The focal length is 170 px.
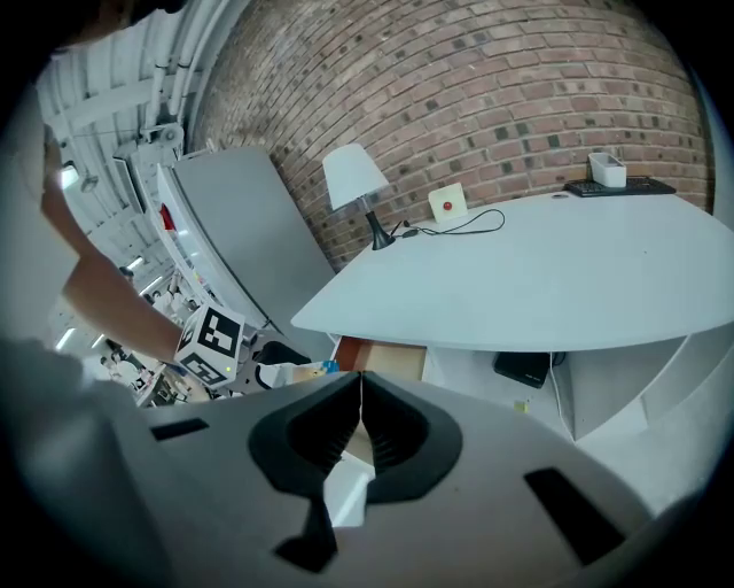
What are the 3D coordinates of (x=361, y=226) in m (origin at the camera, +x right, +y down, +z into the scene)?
(-0.010, -0.313, 0.865)

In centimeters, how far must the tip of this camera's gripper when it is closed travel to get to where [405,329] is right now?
15.3

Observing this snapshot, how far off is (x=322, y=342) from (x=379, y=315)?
0.747 meters

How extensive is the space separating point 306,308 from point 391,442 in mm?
445

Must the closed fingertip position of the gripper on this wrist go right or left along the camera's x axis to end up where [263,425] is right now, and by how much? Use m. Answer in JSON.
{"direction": "left", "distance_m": 0.026}

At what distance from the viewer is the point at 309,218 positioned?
0.999 metres

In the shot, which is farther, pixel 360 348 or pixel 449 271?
pixel 360 348

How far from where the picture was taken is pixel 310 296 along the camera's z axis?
36.35 inches

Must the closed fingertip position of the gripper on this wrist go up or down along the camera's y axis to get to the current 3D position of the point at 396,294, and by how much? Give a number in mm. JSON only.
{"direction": "up", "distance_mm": 40}

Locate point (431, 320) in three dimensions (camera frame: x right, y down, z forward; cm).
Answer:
(9.6, 4.7, 23.2)

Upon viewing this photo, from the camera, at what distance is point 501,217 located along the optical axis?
0.388m

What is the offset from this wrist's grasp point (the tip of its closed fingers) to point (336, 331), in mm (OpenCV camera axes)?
(-45, 30, 216)

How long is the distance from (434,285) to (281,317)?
721mm

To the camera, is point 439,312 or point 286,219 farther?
point 286,219

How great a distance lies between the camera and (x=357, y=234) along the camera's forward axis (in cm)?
91.2

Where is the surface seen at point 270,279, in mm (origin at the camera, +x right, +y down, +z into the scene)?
(-437, -37, 752)

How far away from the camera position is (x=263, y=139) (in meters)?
0.762

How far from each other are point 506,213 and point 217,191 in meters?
1.088

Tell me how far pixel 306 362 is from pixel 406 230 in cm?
60.3

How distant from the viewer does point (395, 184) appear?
0.658 meters

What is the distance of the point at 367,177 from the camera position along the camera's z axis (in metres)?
0.479

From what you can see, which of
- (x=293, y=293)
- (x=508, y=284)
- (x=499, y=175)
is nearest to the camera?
(x=508, y=284)

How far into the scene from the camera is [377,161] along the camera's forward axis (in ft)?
2.053

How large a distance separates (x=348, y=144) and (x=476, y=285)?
76.8cm

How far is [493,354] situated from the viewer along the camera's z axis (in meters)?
0.774

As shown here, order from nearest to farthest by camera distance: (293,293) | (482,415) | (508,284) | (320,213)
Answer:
(482,415) < (508,284) < (293,293) < (320,213)
